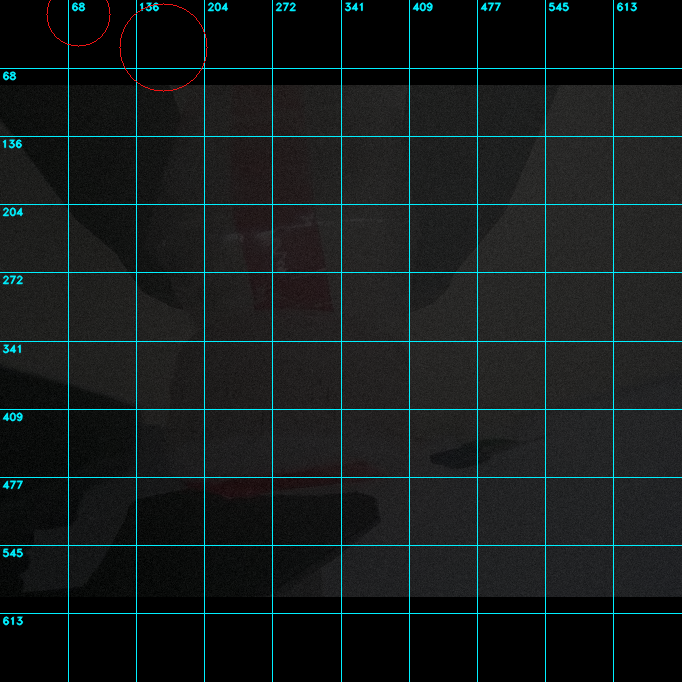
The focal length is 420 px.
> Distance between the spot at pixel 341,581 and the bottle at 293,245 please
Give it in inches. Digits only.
33.2
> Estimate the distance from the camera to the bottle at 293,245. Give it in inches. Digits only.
2.3
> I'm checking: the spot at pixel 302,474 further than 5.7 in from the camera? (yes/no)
no
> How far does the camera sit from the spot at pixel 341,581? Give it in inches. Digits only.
30.2
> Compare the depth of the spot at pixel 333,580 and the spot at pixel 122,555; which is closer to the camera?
spot at pixel 122,555
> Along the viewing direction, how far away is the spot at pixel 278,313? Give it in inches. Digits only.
2.4
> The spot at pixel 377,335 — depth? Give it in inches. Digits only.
2.5
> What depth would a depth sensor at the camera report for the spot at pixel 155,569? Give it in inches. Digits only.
3.5
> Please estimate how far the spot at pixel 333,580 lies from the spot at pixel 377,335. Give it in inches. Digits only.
33.4
